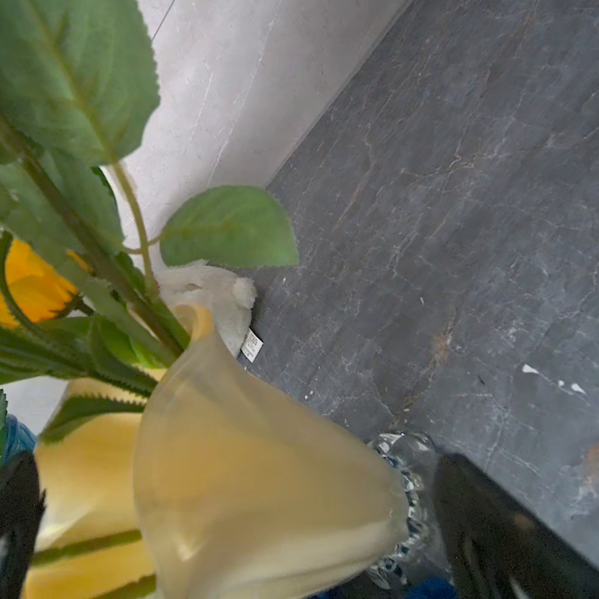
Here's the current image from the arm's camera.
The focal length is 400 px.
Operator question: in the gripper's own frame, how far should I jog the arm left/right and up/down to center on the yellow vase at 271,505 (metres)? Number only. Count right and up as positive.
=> [0.009, -0.064]
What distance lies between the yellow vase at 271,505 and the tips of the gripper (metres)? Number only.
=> 0.072
